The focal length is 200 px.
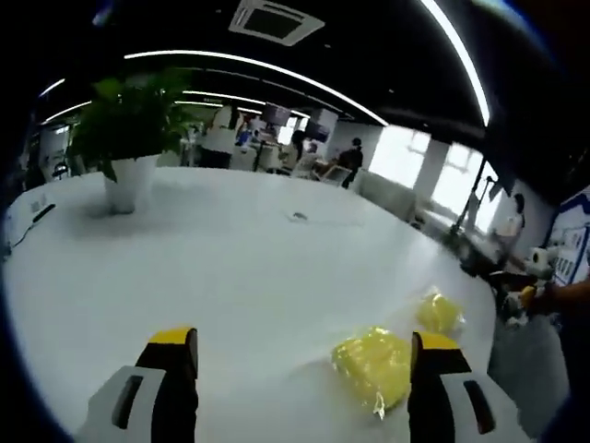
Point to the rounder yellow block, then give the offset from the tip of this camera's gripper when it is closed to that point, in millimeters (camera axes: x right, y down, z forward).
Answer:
(436, 312), offset (224, 73, 133)

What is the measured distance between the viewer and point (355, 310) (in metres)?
0.271

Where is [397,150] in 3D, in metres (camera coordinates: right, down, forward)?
(2.441, -2.314, 4.334)

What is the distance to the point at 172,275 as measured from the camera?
218 millimetres

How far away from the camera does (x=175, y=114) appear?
0.999 feet

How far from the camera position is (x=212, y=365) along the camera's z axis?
143 mm

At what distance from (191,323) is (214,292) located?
0.058 metres

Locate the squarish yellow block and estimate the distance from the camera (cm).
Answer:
(373, 367), 14.9 cm

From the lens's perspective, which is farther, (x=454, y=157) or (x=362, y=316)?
(x=454, y=157)

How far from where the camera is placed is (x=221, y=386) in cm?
12.7

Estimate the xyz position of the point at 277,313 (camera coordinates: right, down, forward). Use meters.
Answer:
(-0.035, 0.092, 0.229)

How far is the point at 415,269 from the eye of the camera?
1.516 ft

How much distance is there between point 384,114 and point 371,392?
5542mm

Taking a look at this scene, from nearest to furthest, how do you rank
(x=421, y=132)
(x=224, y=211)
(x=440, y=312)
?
(x=440, y=312) → (x=224, y=211) → (x=421, y=132)

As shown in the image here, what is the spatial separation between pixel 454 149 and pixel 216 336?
5087 millimetres

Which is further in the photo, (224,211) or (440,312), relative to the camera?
(224,211)

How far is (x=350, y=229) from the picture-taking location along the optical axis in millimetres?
567

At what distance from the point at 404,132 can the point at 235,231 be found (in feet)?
17.808

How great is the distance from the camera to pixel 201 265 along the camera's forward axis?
25.6 centimetres
